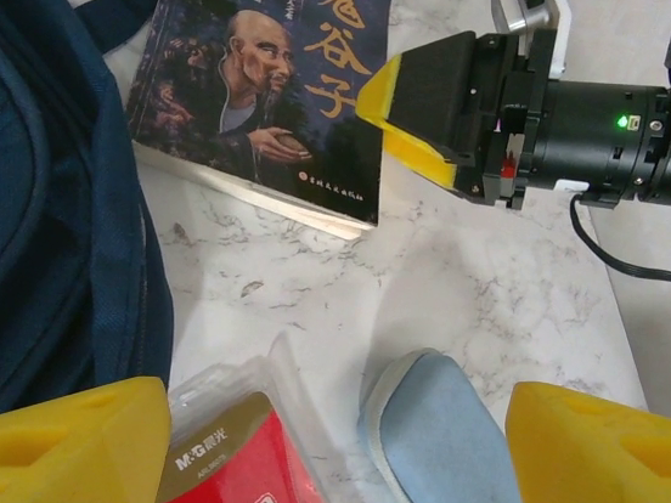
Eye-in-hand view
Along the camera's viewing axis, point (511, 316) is 38 cm out.
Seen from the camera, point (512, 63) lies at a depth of 22 cm.
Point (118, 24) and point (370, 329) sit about 22 cm from each other.
